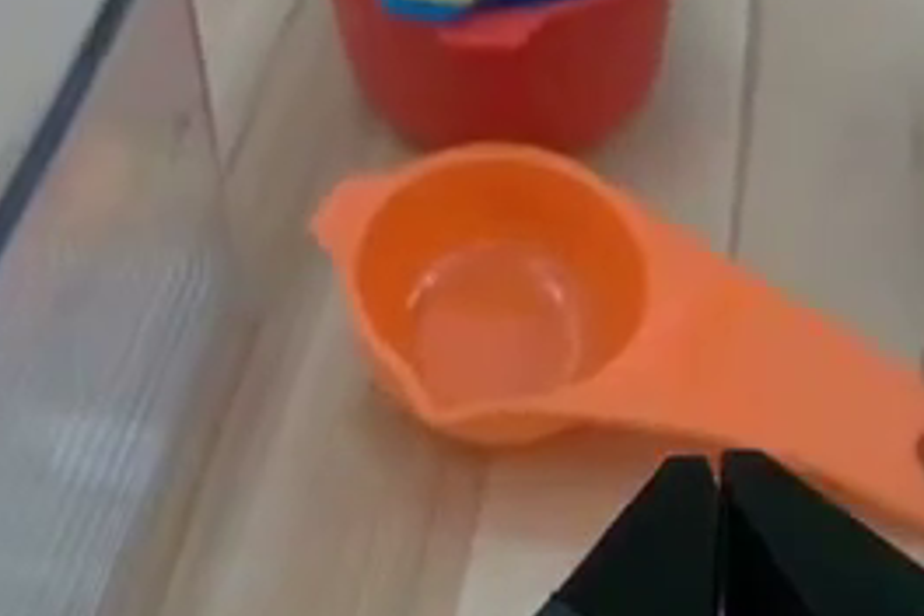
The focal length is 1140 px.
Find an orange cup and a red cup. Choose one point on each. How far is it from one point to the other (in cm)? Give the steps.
Orange cup: pixel (554, 316), depth ~ 23.8 cm
Red cup: pixel (533, 71), depth ~ 23.7 cm
Difference across the image ~ 5.1 cm
Depth difference = 23.8 - 23.7 = 0.1 cm
Total distance = sqrt(difference across the image**2 + depth difference**2) = sqrt(5.1**2 + 0.1**2) = 5.1 cm
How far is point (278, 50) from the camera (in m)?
0.292
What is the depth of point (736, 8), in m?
0.308
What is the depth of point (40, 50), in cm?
28.8
